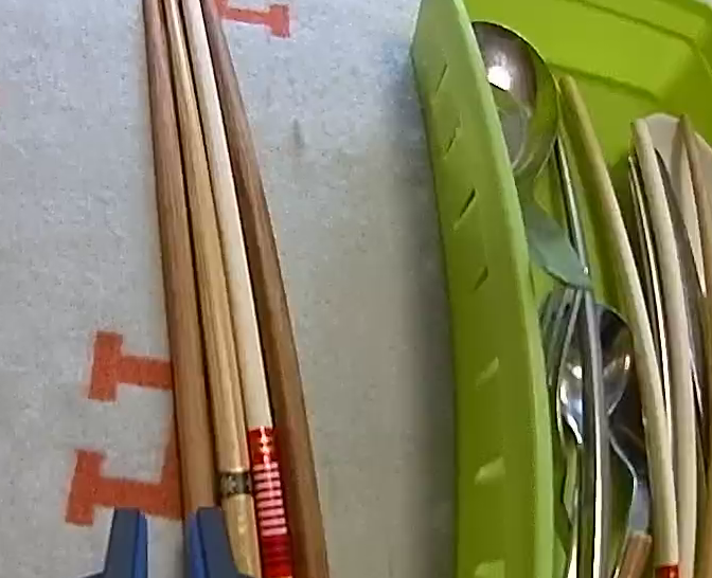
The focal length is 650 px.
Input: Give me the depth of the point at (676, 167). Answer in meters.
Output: 0.188 meters.
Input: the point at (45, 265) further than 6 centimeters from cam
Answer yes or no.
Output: Yes.
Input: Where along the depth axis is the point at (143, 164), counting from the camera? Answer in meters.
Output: 0.162 meters.
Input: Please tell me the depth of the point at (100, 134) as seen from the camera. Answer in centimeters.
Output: 16.3 centimeters.
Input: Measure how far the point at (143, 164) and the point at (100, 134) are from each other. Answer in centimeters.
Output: 1.6 centimeters.
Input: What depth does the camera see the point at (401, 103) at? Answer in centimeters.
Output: 19.2 centimeters.
